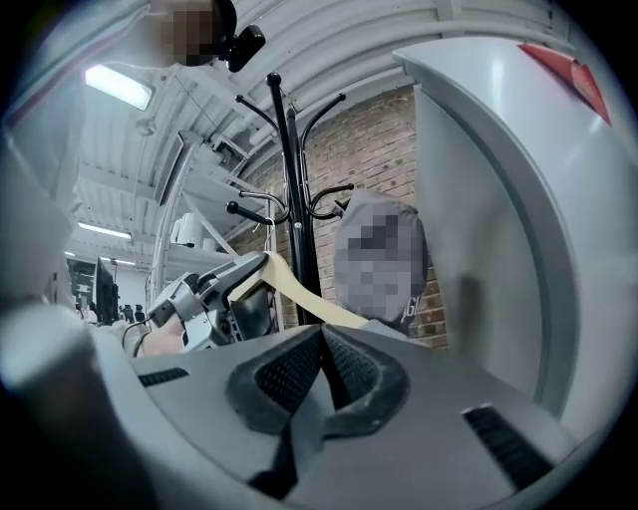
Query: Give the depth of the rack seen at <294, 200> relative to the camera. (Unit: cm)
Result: 29.1
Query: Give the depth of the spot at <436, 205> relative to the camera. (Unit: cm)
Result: 31.4
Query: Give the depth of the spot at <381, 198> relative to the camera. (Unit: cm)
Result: 17.5
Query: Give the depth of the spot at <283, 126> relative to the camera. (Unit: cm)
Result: 20.0
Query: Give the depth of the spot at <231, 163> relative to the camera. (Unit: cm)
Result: 145.9
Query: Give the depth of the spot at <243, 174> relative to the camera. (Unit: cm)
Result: 161.1
